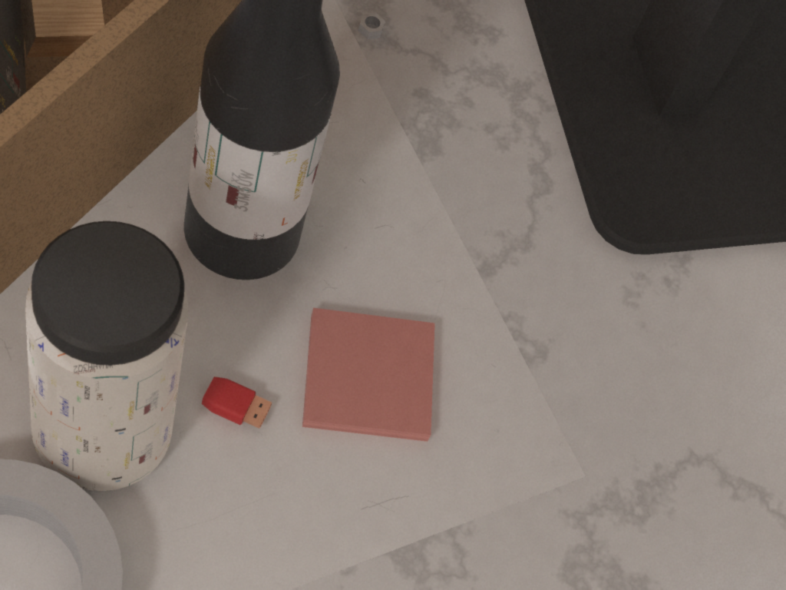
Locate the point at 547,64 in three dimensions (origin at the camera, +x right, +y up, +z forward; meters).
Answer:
(0.087, 0.130, 0.887)

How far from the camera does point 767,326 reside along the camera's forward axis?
2.740 ft

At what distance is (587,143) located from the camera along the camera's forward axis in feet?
2.82

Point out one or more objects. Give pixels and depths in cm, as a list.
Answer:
- plug [236,402]: 74.7 cm

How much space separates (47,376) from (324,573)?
0.17 metres

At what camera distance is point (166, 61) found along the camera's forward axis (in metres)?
0.76

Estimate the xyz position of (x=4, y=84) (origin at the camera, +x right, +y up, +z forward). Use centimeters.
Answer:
(-18.2, 9.9, 73.8)

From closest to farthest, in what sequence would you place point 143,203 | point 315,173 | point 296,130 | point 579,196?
point 296,130 < point 315,173 < point 143,203 < point 579,196

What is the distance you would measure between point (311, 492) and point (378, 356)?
78 mm

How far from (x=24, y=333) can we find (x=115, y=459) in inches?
4.03

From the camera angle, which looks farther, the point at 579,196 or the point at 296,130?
the point at 579,196

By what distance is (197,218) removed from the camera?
30.10 inches

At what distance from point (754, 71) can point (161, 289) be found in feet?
1.43

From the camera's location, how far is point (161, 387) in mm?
650

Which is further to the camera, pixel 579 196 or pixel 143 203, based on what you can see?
pixel 579 196

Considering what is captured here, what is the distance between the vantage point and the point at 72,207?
77.3 cm

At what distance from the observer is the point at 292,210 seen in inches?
29.48

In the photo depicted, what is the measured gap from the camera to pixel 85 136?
73.3 cm
